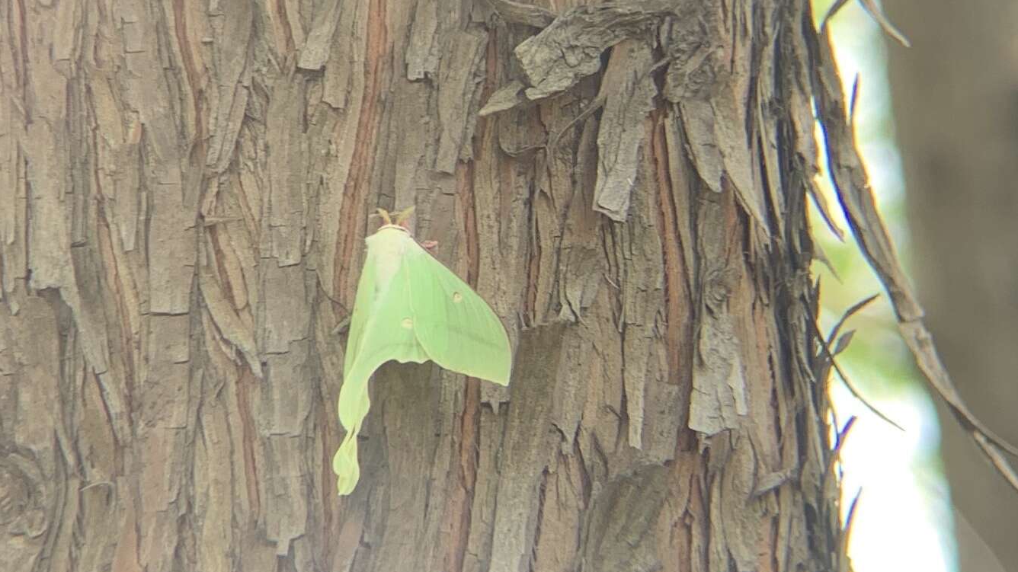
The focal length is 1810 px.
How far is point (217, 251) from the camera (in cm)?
58.6
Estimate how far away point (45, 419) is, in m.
0.58
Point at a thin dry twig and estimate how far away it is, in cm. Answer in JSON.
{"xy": [888, 254], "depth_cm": 66.2}
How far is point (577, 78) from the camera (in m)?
0.58
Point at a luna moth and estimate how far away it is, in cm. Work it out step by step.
Position in the image: (411, 329)
Opposite edges: (339, 491), (439, 263)
Size in pixels = sqrt((439 - 339)^2 + (491 - 263)^2) = 249 px
Real size ≈ 7.8 cm
Distance = focal length * real size / size in pixels = 1810 * 7.8 / 249 = 56.7 cm
